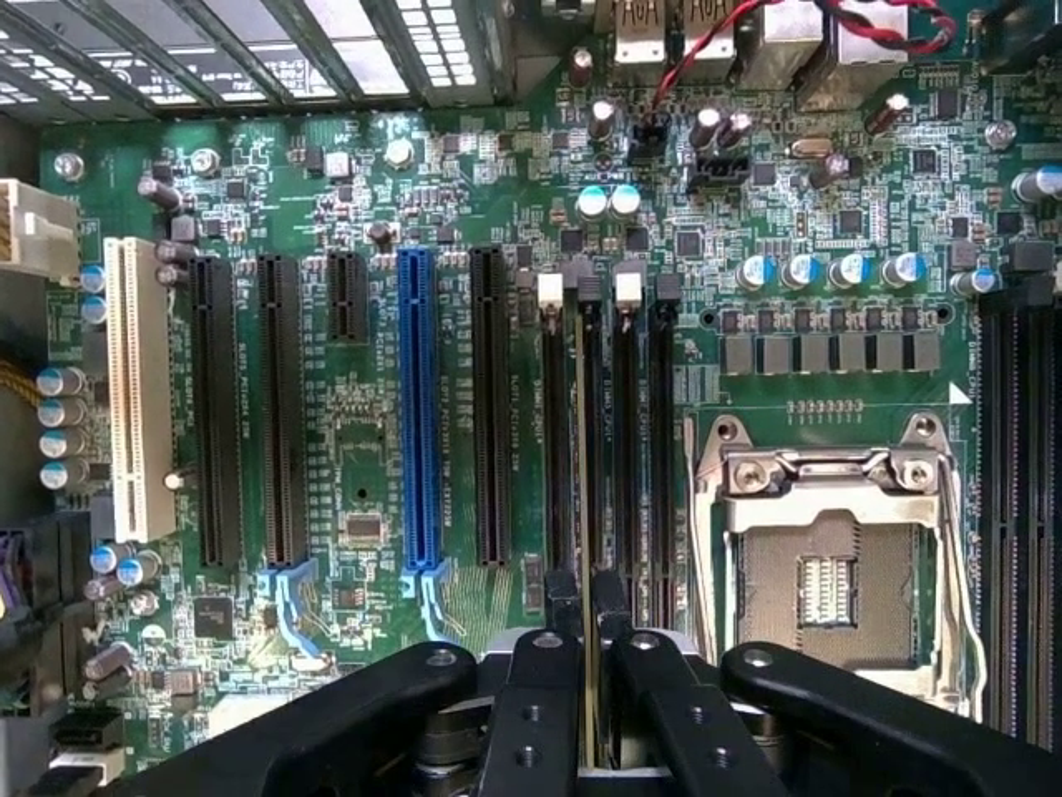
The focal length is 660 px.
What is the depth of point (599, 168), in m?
0.188
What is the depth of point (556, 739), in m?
0.079
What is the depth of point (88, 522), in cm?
19.6
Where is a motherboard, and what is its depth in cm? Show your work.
Position in the image: (389, 369)
Endpoints: (42, 405), (1010, 375)
Size in pixels = √((1010 - 42)² + (405 - 375)²) = 968 px
Physical size ≈ 27.7 cm
Distance from the camera = focal length · physical size / size in pixels = 660 · 27.7 / 968 = 18.9 cm
